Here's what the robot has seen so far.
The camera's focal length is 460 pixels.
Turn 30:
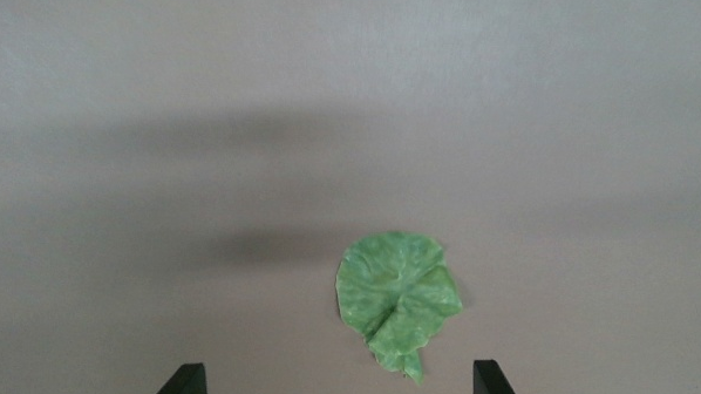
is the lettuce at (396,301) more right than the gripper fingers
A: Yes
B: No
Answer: A
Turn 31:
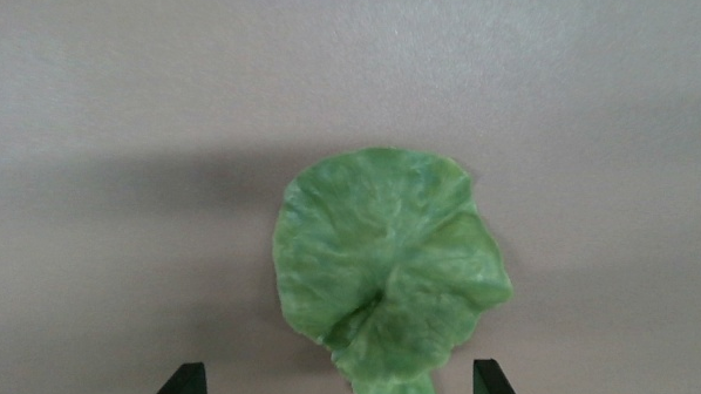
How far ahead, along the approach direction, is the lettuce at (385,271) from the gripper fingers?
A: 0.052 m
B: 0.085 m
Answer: A
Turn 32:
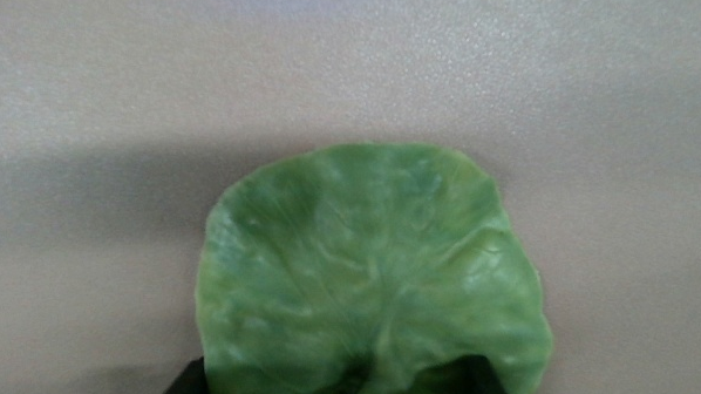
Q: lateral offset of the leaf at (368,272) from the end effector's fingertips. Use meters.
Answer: 0.010 m to the right
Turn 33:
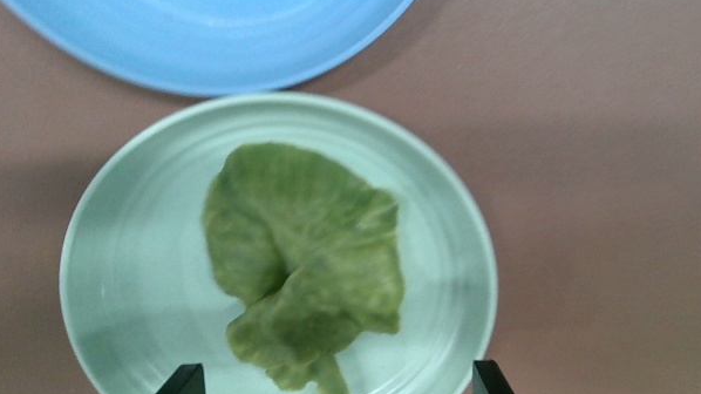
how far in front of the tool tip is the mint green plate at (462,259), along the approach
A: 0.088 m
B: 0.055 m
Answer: B
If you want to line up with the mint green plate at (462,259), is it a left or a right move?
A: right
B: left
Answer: A
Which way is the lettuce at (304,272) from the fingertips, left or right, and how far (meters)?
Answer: 0.018 m to the left
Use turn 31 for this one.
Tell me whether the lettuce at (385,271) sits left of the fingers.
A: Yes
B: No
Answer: B
